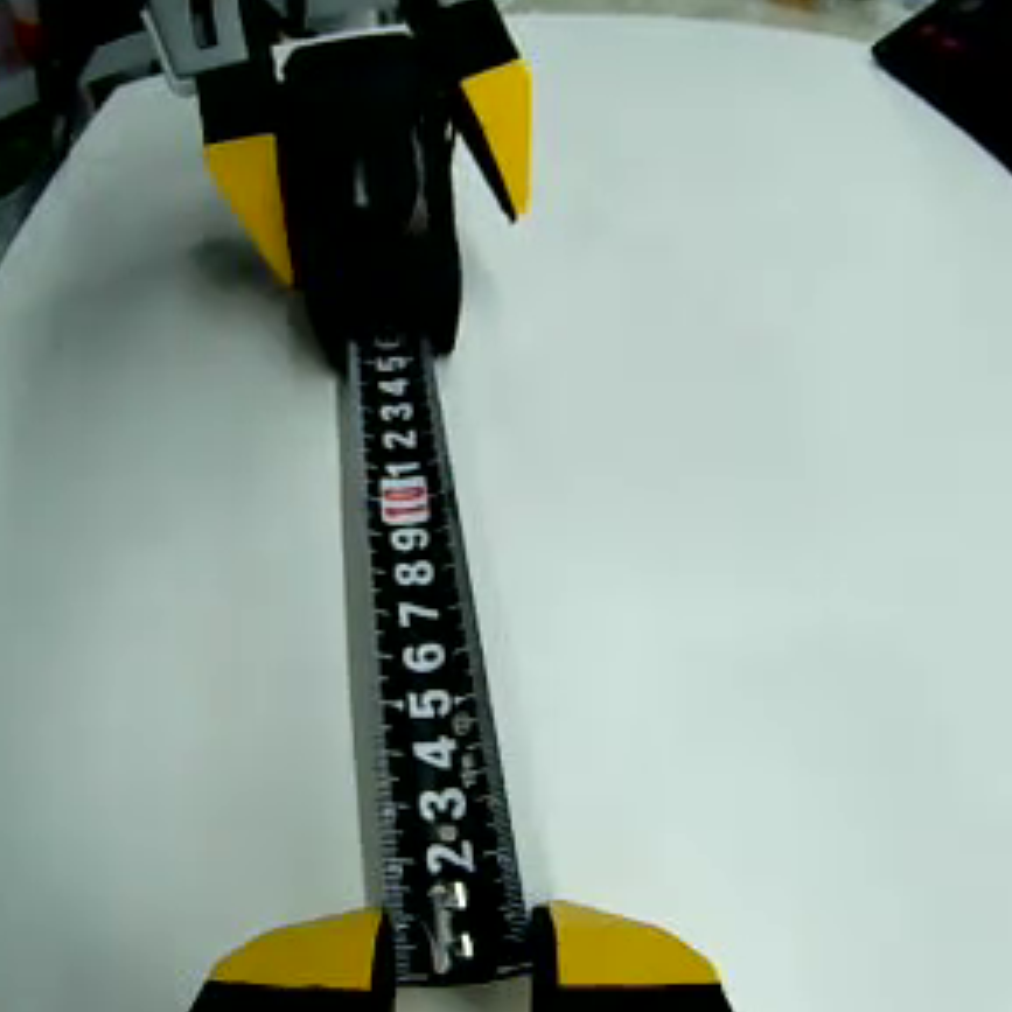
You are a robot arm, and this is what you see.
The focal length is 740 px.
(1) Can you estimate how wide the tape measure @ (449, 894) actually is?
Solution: About 2 cm.
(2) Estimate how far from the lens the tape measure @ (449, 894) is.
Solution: About 12 cm.
